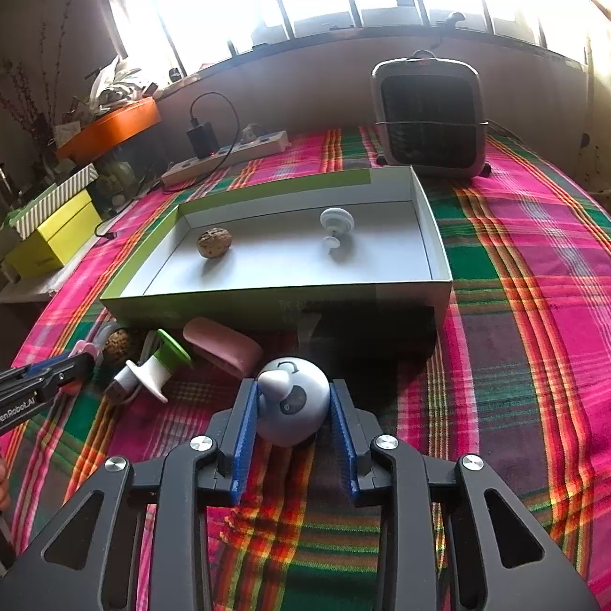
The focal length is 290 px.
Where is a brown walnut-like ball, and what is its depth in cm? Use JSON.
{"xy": [213, 242], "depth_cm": 23.0}
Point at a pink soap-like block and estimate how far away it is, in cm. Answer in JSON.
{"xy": [224, 350], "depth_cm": 14.7}
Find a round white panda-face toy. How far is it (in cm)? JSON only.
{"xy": [292, 407], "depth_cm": 11.2}
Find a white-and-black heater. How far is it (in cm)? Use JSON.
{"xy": [431, 118], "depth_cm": 20.6}
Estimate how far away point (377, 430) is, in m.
0.085
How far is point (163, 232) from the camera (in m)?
0.264
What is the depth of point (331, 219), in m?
0.207
